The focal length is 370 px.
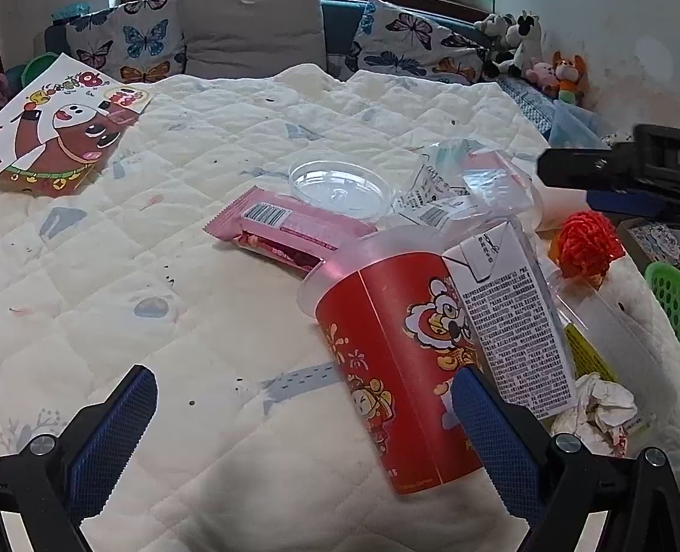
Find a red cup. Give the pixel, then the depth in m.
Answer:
[392, 354], 0.155 m

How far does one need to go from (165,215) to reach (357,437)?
23.5 cm

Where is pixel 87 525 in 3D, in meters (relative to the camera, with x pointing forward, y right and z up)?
(0.124, -0.127, -0.134)

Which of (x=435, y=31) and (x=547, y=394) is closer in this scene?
(x=547, y=394)

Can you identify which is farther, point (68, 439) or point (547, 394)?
point (547, 394)

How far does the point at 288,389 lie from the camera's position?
0.664 feet

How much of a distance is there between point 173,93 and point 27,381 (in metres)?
0.453

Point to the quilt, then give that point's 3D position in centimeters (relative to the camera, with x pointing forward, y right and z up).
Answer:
(123, 277), at (23.7, -15.9, -0.2)

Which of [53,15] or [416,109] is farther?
[53,15]

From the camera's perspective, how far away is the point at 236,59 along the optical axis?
1.269 meters

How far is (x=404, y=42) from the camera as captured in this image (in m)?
1.319

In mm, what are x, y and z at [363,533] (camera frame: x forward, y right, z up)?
(153, 16, -131)

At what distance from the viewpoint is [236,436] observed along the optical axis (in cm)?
17.9

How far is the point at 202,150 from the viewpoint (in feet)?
1.174

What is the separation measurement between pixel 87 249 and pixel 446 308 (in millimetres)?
271

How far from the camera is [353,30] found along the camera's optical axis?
1.345 metres

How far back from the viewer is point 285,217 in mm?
253

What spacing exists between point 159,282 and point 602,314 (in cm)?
37.8

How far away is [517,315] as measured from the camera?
16.8 centimetres
